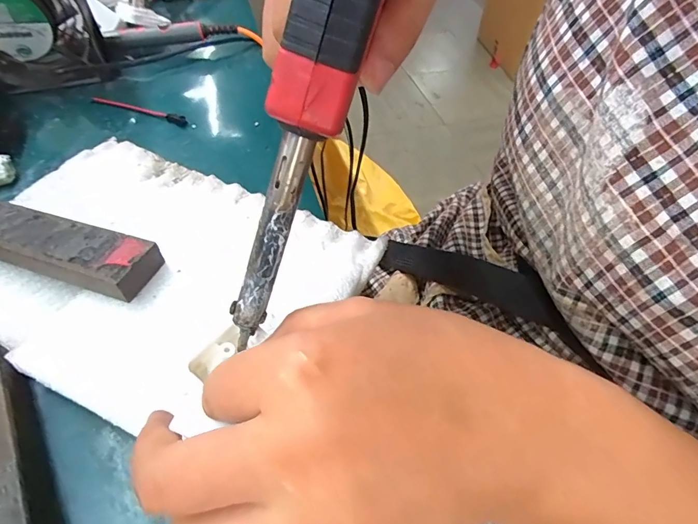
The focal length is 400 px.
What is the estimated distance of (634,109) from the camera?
14.4cm

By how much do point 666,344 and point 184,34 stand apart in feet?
1.577

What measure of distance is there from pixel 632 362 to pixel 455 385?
4.75 inches

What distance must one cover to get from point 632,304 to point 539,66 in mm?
120

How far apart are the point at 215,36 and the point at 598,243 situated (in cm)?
43.2

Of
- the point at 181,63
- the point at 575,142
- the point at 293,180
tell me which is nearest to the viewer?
the point at 293,180

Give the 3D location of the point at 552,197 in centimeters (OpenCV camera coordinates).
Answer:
(9.7, -3.1, 19.2)

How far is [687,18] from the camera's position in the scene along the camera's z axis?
0.448ft

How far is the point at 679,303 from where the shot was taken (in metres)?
0.135

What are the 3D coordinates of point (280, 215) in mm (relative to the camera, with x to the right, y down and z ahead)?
(-26, -18, 156)

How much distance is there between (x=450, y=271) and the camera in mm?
287

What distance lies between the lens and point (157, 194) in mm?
298

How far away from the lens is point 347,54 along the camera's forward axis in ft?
0.427

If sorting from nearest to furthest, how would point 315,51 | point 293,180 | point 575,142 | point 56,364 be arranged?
point 315,51 → point 293,180 → point 575,142 → point 56,364

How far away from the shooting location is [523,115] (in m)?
0.204

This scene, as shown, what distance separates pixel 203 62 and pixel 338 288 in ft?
1.103

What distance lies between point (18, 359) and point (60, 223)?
0.263ft

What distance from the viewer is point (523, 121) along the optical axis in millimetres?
204

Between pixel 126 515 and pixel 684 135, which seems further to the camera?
pixel 126 515

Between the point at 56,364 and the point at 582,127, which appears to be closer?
the point at 582,127

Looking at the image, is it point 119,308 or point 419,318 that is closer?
point 419,318

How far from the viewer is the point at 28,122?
1.141 feet

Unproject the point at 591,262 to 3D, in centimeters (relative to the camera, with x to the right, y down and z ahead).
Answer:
(9.7, 0.0, 16.1)
